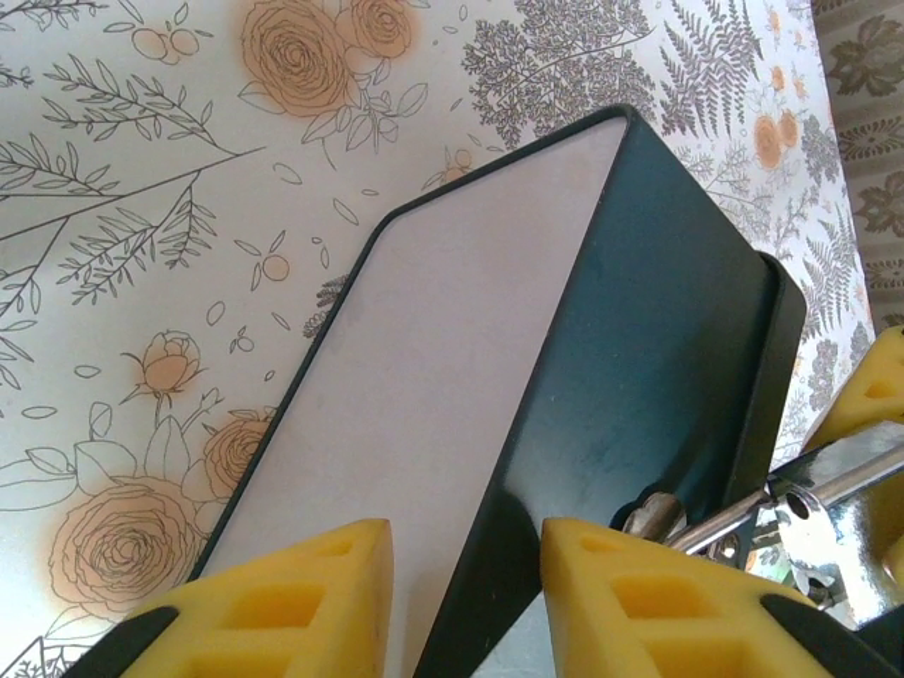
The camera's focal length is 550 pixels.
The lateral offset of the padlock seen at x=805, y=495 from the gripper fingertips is 7.4 centimetres to the right.
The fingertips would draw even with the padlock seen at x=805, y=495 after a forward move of 2.3 centimetres.
